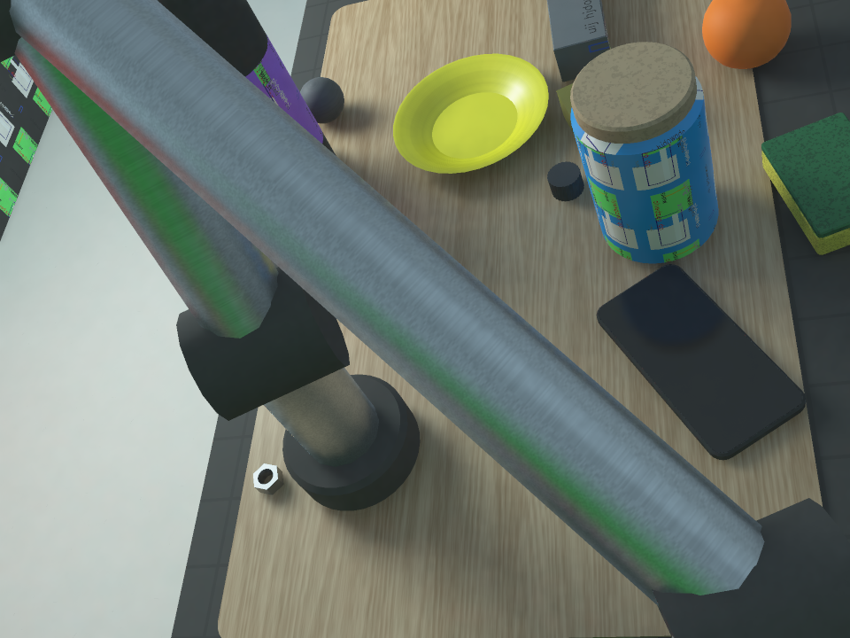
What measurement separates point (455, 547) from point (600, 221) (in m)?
0.260

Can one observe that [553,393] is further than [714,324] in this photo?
No

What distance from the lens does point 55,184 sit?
224.2cm

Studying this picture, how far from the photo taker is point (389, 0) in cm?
101.1

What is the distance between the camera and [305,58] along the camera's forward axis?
1007 mm

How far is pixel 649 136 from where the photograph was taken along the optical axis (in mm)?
617

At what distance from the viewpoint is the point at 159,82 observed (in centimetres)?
43.0

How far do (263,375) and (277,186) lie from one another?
0.173 metres

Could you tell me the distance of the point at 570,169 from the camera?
2.557ft

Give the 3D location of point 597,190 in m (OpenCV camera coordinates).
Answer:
(0.120, -0.089, 0.683)

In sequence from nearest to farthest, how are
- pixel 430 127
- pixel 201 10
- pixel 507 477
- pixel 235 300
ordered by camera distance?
1. pixel 235 300
2. pixel 507 477
3. pixel 201 10
4. pixel 430 127

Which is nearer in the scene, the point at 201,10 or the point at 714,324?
the point at 714,324

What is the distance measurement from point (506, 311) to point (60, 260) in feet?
6.076

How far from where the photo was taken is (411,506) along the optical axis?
68.0 centimetres

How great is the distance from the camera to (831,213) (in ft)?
2.199

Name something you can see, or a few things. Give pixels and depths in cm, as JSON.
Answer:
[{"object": "jar", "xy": [645, 151], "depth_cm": 62.3}, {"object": "phone", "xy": [700, 361], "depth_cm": 66.1}]

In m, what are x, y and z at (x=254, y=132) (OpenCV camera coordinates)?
(-0.074, -0.081, 0.427)

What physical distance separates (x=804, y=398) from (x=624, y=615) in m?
0.180
